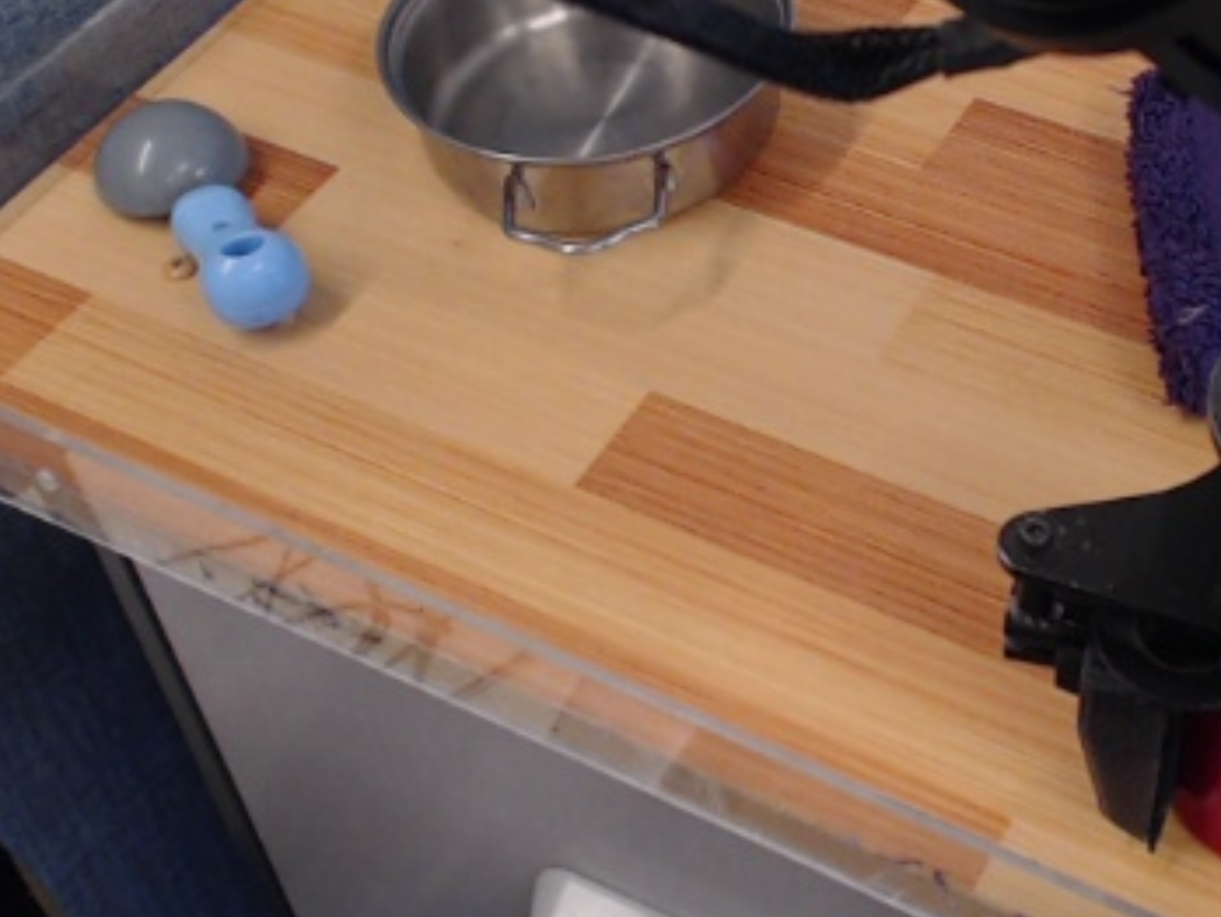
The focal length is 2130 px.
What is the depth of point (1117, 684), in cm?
34.5
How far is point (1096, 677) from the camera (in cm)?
34.5
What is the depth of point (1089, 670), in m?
0.346
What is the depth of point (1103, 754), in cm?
35.9
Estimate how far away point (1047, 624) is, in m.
0.356
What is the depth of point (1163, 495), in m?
0.351
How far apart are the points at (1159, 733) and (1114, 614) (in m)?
0.022
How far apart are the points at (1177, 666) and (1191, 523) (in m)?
0.025
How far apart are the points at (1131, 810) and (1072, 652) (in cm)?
3.6
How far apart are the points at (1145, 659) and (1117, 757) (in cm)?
2.0
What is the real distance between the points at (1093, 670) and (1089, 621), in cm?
0.8
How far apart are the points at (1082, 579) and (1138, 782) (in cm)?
4.6
